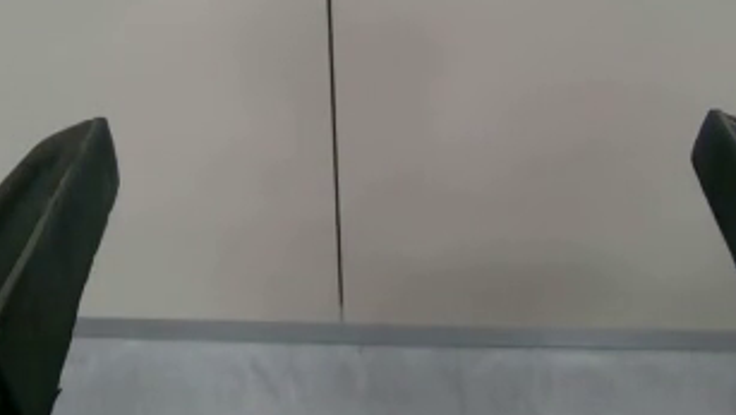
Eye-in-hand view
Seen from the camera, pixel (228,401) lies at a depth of 80 cm.
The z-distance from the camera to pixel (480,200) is 61 cm.
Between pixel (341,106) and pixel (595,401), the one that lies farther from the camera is pixel (595,401).
